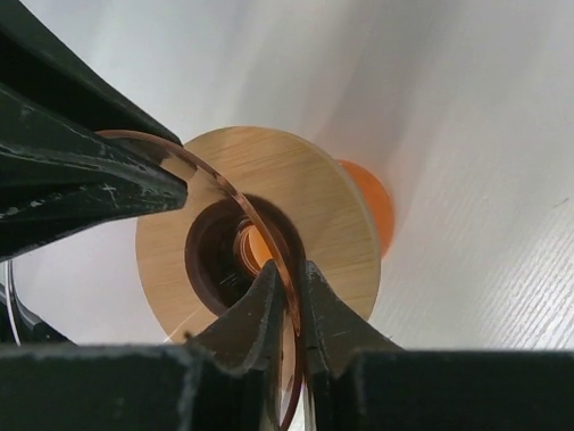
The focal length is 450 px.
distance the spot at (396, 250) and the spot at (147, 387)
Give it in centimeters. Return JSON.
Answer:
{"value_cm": 29.4}
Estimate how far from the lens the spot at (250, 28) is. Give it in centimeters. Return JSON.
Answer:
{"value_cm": 34.2}
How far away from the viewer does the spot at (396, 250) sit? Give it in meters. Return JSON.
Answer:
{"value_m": 0.314}
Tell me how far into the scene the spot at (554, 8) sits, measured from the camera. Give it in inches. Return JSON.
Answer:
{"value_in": 10.2}
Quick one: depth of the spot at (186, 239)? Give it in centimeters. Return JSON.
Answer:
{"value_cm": 20.0}
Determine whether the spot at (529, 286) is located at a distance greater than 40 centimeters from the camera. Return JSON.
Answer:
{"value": false}
